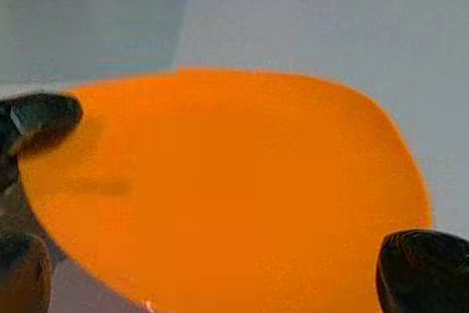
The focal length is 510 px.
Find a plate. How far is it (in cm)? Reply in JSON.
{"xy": [215, 202], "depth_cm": 26.9}
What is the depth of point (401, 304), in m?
0.093
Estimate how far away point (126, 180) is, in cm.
28.2
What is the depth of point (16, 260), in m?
0.084
